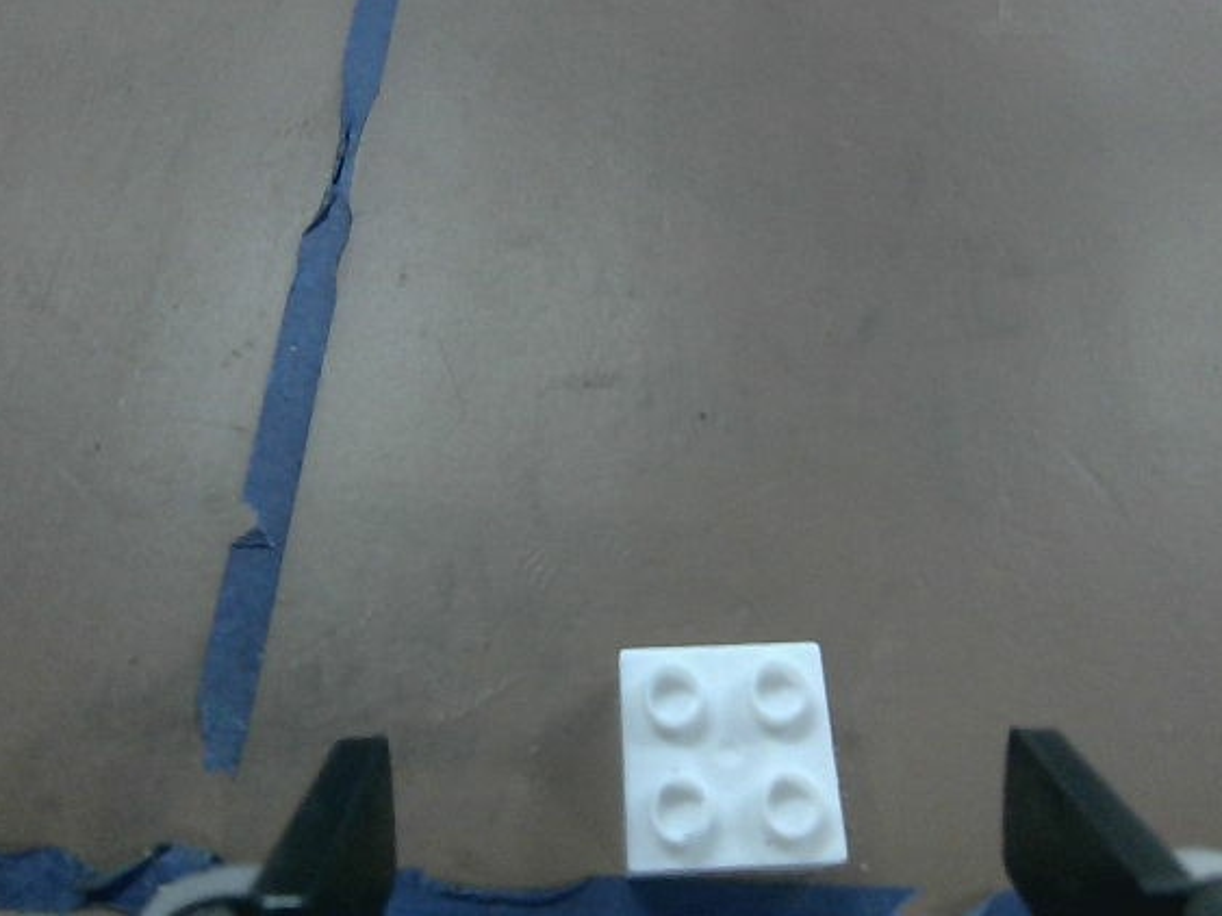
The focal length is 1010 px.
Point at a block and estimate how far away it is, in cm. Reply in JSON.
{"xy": [732, 791], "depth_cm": 14.8}
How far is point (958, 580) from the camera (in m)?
0.184
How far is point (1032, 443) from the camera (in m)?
0.196
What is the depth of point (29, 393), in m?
0.198
